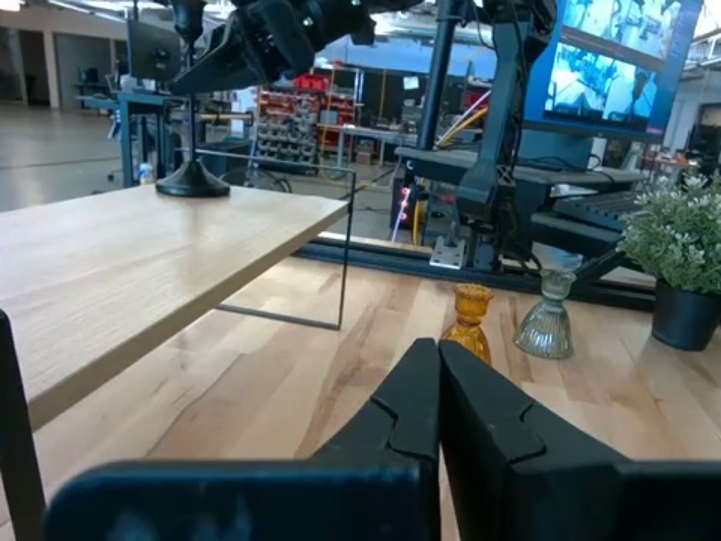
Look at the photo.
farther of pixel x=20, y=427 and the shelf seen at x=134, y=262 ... shelf seen at x=134, y=262
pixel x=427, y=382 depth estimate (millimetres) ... 81
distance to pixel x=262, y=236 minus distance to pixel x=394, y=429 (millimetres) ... 322
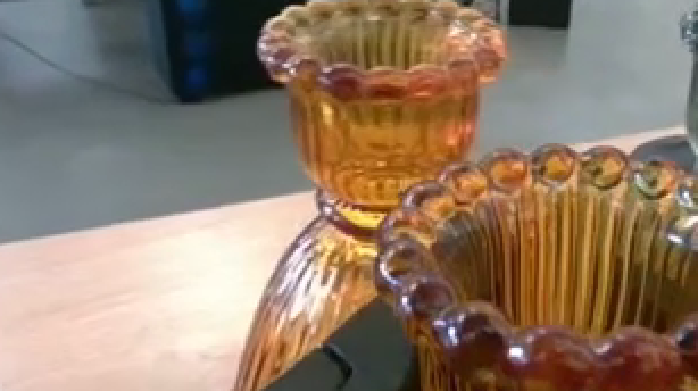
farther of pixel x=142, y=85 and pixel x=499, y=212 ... pixel x=142, y=85
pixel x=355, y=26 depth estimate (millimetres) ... 131
